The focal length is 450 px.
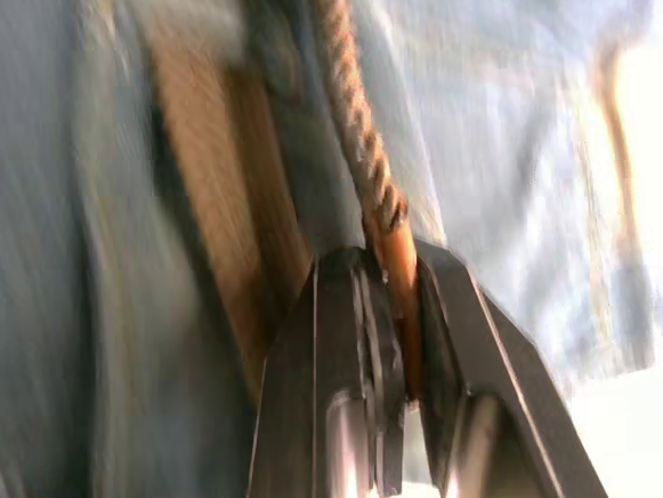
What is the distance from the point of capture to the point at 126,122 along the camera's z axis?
8.3 cm

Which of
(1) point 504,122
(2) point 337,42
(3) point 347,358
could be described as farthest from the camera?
(1) point 504,122

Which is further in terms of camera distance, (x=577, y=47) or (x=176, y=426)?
(x=577, y=47)

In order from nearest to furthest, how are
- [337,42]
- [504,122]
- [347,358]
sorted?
[347,358] → [337,42] → [504,122]

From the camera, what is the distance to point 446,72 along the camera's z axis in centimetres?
15.7

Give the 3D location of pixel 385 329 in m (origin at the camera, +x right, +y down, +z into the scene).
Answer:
(0.008, 0.012, 0.069)

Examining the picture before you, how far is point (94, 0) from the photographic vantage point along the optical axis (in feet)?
0.262

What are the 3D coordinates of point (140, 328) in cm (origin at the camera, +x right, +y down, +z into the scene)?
(-3.4, 1.4, 8.0)

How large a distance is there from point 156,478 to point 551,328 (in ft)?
0.567

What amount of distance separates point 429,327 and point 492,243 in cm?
11.2

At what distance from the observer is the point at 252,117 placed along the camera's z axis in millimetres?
98

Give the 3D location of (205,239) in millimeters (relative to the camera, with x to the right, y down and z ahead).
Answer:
(-24, -2, 87)

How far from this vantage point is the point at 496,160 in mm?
177

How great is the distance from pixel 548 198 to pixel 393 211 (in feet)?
0.497

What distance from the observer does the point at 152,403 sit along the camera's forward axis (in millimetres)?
79

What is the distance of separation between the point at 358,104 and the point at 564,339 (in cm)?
17.1

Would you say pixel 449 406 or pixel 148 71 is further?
pixel 148 71

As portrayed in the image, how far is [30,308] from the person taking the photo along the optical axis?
0.249ft

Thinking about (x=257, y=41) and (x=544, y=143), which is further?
(x=544, y=143)

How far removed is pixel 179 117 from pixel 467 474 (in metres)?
0.078

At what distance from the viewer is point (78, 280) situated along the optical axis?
0.078m

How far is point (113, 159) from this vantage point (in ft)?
0.266
